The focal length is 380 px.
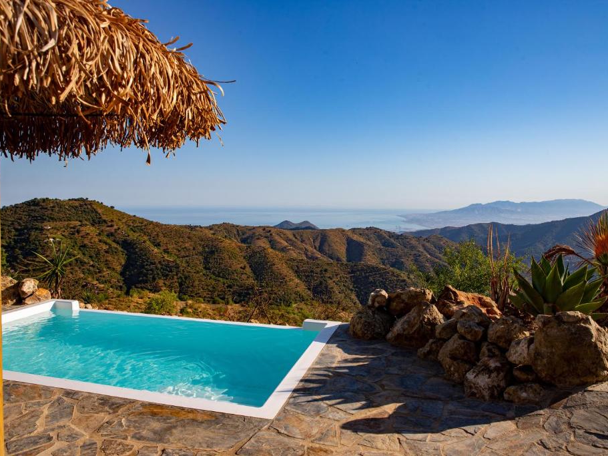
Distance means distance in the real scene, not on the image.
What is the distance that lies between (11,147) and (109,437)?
2.38m

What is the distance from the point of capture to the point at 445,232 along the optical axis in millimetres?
60284

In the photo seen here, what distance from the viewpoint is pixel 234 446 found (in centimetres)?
280

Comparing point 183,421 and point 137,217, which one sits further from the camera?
point 137,217

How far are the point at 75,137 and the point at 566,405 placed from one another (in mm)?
4572

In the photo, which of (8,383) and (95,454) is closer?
(95,454)

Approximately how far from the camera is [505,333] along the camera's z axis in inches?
159

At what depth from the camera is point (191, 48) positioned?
2.50 meters

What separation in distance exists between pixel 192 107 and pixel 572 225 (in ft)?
165

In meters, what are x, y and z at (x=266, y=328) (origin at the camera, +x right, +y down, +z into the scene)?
(-0.62, 1.68, 6.48)

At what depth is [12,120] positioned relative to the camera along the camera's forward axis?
2.97 m

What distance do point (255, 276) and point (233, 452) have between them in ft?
80.7

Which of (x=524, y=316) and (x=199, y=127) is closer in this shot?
(x=199, y=127)

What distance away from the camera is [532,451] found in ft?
8.65

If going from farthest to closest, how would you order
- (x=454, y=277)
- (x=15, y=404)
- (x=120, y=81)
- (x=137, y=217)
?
(x=137, y=217)
(x=454, y=277)
(x=15, y=404)
(x=120, y=81)

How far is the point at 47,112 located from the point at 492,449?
407 cm

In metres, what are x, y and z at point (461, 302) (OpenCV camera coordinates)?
(2.29, 1.08, 5.56)

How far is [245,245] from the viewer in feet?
107

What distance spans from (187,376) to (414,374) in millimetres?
2916

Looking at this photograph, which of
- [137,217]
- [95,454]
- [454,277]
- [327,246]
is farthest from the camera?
[327,246]

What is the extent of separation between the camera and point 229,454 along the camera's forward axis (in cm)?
269

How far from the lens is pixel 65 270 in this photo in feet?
33.8

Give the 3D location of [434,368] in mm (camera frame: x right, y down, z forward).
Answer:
(1487, 1591, 4338)
